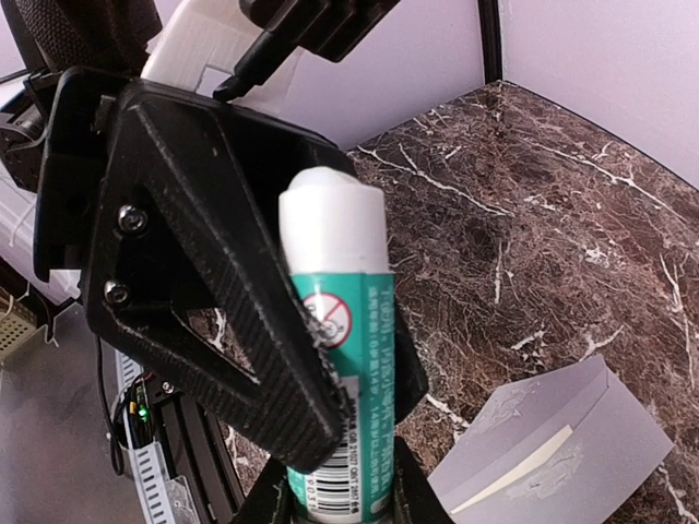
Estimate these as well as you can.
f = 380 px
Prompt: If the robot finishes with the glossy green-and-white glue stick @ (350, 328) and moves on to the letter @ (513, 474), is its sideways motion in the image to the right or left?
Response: right

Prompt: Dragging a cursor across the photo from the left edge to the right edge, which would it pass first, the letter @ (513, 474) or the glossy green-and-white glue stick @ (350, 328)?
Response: the glossy green-and-white glue stick

